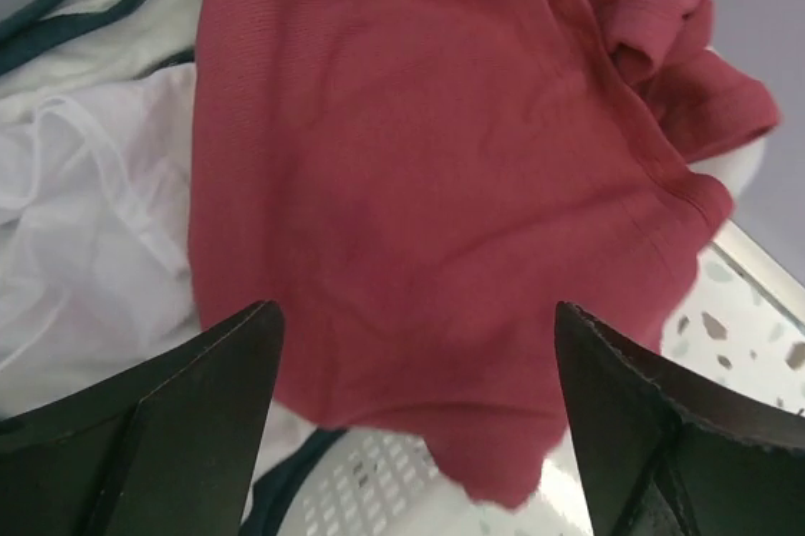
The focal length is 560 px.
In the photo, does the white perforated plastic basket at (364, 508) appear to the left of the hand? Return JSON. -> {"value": true}
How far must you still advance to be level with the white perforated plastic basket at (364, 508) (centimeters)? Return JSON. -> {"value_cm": 0.8}
